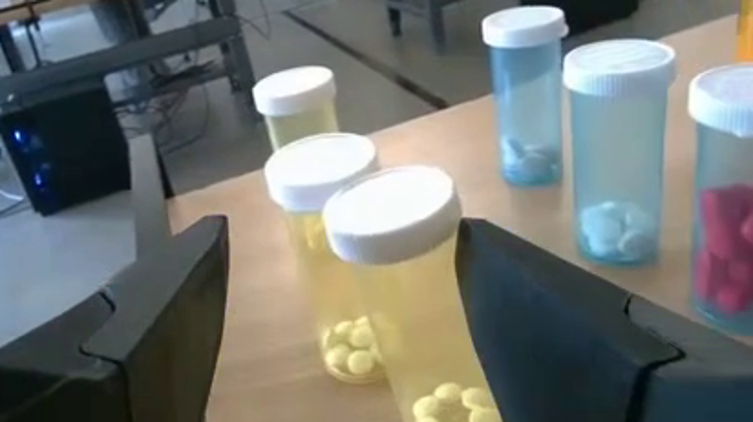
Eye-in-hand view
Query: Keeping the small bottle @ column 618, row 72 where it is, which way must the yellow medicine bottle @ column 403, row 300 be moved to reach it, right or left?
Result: right
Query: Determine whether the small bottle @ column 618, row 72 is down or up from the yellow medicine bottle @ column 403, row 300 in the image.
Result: up
